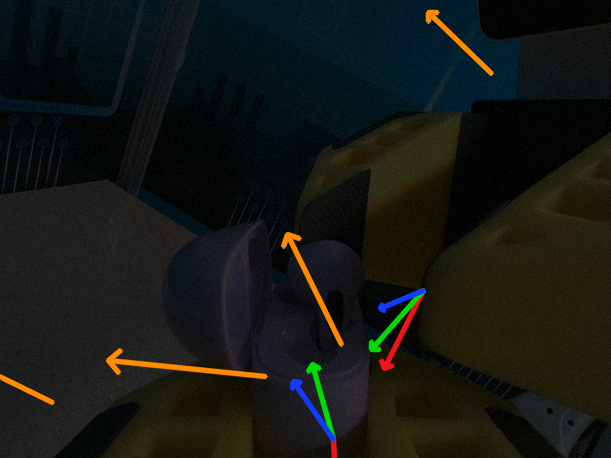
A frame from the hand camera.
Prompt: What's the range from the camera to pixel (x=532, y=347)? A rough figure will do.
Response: I'd say 5 centimetres.

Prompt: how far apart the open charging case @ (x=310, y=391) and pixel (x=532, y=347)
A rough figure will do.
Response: Straight line: 3 centimetres.

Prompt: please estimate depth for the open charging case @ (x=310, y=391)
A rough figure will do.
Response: Maybe 6 centimetres.

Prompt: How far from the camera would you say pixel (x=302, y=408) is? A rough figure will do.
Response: About 6 centimetres.

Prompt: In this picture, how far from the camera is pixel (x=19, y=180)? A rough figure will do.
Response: About 61 centimetres.

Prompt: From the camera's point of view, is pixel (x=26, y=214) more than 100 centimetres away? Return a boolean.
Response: false

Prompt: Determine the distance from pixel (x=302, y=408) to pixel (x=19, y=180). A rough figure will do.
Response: Somewhere around 74 centimetres.

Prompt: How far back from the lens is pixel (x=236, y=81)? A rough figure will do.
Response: It's about 73 centimetres away.

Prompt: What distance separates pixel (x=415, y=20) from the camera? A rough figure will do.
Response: It's about 61 centimetres away.

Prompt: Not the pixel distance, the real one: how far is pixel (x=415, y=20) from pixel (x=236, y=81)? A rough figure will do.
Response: It comes to 34 centimetres.

